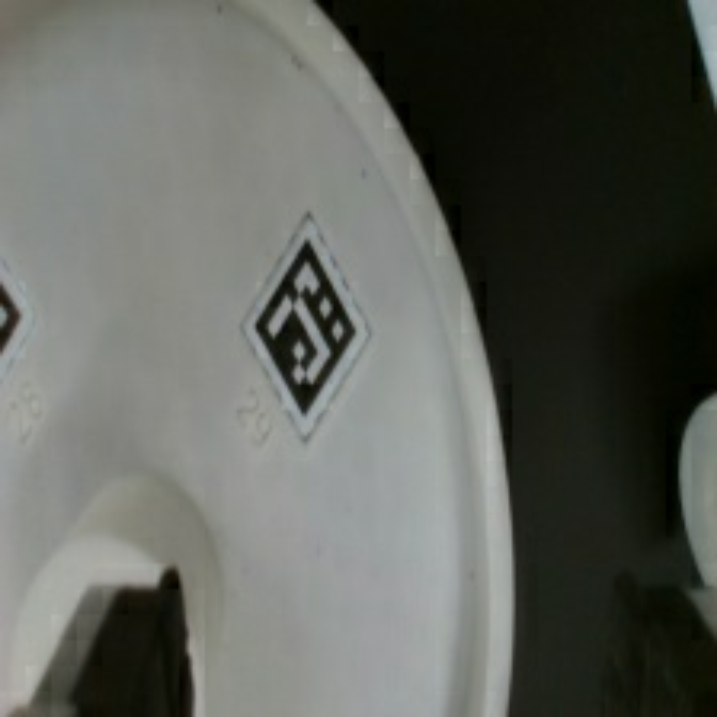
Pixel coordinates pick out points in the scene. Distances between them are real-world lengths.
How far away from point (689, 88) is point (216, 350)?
0.141m

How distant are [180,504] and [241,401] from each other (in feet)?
0.076

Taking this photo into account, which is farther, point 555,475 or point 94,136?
point 555,475

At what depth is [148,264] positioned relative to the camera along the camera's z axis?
13.3 cm

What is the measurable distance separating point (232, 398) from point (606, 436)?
111 mm

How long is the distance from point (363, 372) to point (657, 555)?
99 millimetres

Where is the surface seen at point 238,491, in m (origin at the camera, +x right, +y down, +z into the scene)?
(-0.035, 0.022, 0.140)

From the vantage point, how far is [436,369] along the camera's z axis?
13.9 centimetres

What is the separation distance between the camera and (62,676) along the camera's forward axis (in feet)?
0.220

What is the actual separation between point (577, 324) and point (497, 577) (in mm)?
48

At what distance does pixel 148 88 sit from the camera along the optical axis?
13.0cm

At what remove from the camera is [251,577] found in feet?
0.468

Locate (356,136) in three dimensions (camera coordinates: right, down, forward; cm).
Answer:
(-0.2, -3.2, 13.1)

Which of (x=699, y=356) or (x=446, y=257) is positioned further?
(x=699, y=356)

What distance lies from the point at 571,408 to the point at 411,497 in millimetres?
51

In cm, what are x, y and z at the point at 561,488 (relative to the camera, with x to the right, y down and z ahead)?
(6.0, 2.3, 15.3)

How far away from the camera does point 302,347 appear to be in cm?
13.8

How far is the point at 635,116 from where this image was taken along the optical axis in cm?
14.5

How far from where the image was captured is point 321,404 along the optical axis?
13.9cm

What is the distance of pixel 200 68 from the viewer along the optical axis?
0.426 feet
